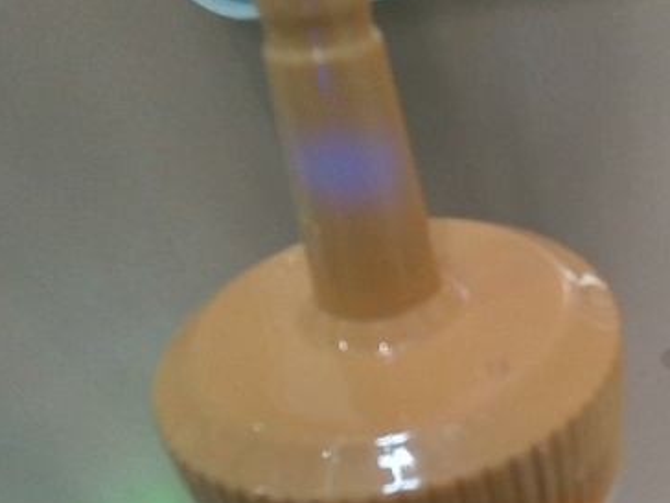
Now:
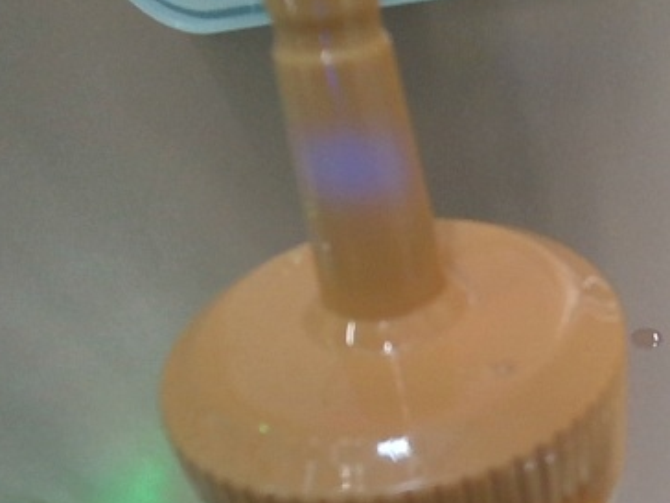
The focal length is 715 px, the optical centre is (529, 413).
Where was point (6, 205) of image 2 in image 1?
[32, 213]
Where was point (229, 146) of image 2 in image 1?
[258, 151]
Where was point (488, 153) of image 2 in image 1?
[521, 160]
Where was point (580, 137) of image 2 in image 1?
[615, 142]
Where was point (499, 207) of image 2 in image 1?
[530, 216]
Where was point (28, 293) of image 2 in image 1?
[47, 307]
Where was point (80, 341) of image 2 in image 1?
[96, 358]
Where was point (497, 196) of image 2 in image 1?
[528, 204]
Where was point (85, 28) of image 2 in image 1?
[123, 29]
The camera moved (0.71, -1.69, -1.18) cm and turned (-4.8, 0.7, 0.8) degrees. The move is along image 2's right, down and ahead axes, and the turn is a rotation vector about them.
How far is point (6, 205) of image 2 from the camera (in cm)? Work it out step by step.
Same point in image 1: (32, 213)
Lens distortion: too large to triangulate
Estimated depth ≈ 28.6 cm
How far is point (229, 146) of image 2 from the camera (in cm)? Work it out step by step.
Same point in image 1: (258, 151)
Lens distortion: small
Corrected for the turn = (258, 151) rotated by (4.8, -0.7, -0.8) degrees = (234, 83)
Parallax in y = 83 - 146 = -63 px
Pixels from centre = 83 - 413 = -330 px
Depth = (focal length × move down - pixels from centre × move ahead) / parallax = (715 × (-1.69) - (-330) × (-1.18)) / (-63) = (-1208.35 - 389.4) / (-63) = -1597.75 / (-63) = 25.4 cm
